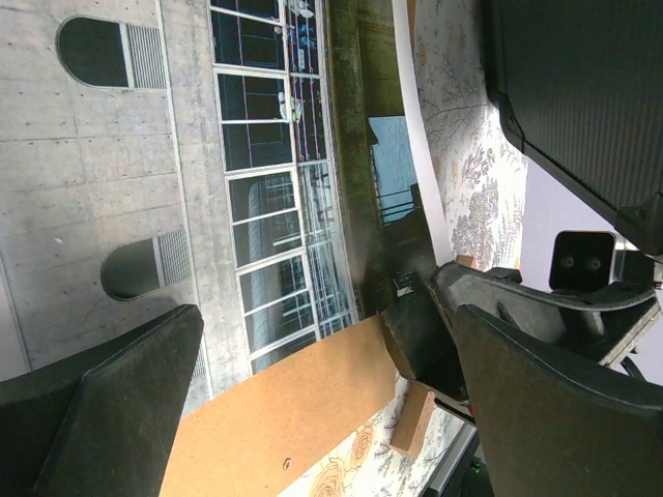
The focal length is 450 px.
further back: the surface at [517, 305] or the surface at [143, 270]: The surface at [517, 305].
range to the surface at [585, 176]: 28.6 centimetres.
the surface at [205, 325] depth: 15.8 centimetres.
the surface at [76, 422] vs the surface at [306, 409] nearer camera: The surface at [76, 422].
